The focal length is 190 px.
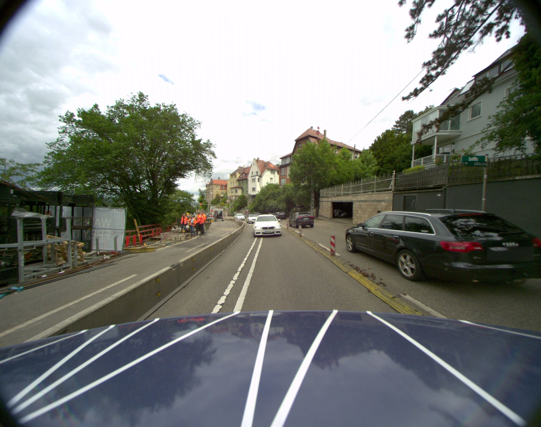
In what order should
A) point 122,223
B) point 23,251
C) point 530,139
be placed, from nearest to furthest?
1. point 23,251
2. point 530,139
3. point 122,223

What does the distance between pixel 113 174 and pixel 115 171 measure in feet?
1.58

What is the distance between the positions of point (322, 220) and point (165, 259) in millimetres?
22790

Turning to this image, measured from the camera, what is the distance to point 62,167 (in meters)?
16.1

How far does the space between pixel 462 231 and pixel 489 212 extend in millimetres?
4733

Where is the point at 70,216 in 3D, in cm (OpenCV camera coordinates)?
(-816, 2, 772)

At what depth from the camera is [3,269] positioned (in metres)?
4.53

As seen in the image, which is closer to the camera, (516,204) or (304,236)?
(516,204)

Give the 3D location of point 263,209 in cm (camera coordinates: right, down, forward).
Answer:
(-217, -179, 5323)

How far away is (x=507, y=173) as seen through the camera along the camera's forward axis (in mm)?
7454

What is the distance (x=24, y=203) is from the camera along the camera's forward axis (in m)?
5.85

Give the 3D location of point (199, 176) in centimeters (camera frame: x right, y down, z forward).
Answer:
(-932, -508, 2447)

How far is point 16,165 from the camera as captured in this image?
35.0 ft

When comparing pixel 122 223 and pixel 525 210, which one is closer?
pixel 525 210

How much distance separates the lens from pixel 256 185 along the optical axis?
73103mm

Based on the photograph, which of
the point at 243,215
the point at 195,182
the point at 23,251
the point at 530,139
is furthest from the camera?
the point at 243,215

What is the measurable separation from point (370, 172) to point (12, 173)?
37.9 meters

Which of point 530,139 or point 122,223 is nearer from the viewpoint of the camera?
point 530,139

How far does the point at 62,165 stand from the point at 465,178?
80.9 ft

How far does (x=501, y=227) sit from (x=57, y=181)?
2445 cm

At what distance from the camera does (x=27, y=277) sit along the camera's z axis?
212 inches

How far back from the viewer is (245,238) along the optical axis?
42.2 ft

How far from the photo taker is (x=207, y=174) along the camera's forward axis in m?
24.0
